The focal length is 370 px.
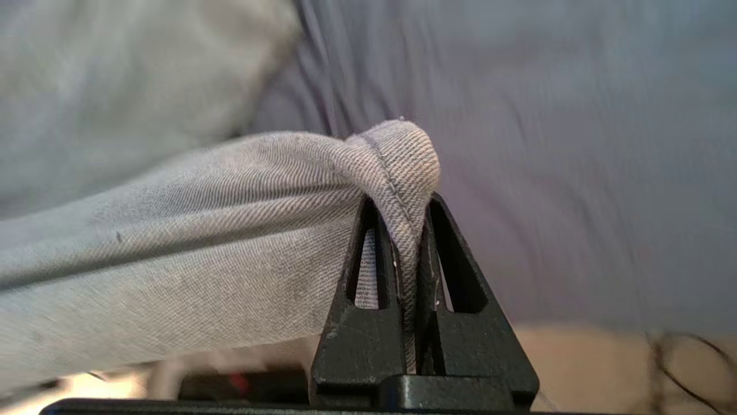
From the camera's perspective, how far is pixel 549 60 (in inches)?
14.24

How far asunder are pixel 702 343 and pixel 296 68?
47.3 cm

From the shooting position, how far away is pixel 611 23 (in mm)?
358

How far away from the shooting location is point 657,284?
0.322 metres

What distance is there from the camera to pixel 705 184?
0.331m

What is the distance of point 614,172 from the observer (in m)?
0.338

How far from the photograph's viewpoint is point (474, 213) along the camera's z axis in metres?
0.348

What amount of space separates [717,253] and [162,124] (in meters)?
0.555

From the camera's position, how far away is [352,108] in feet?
1.263

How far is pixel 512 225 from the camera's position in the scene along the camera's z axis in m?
0.342

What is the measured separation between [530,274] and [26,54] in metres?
0.571

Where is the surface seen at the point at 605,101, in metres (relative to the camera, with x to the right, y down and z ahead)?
(0.223, -0.102, 0.348)

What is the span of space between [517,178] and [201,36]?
1.188 feet

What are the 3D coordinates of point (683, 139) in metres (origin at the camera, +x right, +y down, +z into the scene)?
(0.288, -0.063, 0.336)

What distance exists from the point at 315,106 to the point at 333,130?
37mm

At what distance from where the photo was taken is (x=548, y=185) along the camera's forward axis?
1.125ft

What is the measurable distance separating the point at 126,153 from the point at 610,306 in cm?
50.9

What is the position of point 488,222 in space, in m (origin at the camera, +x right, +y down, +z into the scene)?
(0.111, 0.013, 0.345)
